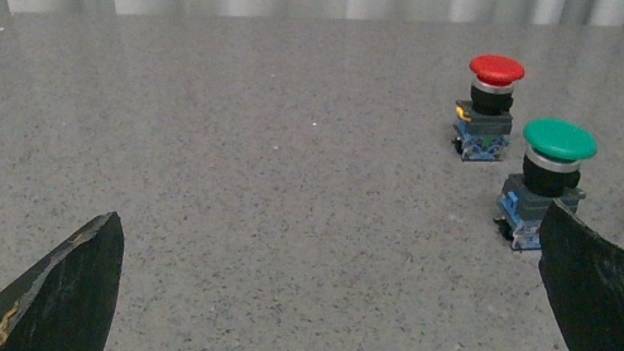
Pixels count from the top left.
**Question:** Along the gripper's pointing direction, would the red-capped button @ <494, 70> lie beyond a 50 cm advance?
A. Yes B. No
**Answer:** B

**Question:** Along the gripper's pointing direction, would the green button @ <556, 139> lie beyond a 30 cm advance?
A. Yes B. No
**Answer:** B

**Question:** Is the green button @ <556, 139> positioned to the left or right of the gripper in this frame?
A. right B. left
**Answer:** A

**Question:** Compute the lateral displacement of the red-capped button @ <494, 70> from the center of the fingertips.
A. 14.7 cm to the left B. 14.7 cm to the right
**Answer:** B

